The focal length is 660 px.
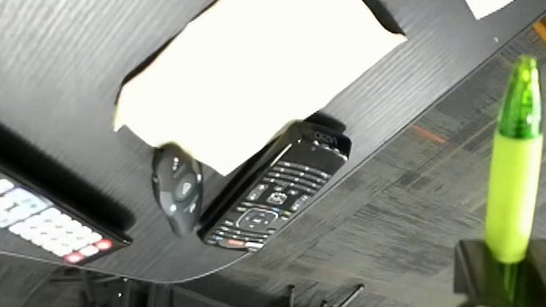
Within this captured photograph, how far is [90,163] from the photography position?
0.47 meters

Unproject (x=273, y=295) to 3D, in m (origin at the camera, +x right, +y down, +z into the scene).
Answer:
(0.004, 0.527, 2.449)

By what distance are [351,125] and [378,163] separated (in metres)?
1.47

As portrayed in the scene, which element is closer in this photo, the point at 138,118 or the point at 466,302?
the point at 466,302

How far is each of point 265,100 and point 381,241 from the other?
6.157 feet

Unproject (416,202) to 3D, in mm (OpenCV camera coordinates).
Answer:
(462, 157, 2096)

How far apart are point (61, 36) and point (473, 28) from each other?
240 mm

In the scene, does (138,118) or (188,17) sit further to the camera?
(138,118)

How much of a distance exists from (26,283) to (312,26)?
2168 mm

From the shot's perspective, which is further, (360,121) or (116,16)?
(360,121)

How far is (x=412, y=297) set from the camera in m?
2.63

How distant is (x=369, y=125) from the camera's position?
0.48m

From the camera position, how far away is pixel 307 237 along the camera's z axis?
2.18 m

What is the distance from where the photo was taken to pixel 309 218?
2100mm

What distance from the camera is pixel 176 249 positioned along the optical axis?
1.856 feet

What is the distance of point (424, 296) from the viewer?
2.65 metres

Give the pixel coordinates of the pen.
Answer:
[513, 197]

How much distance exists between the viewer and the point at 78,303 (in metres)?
2.45
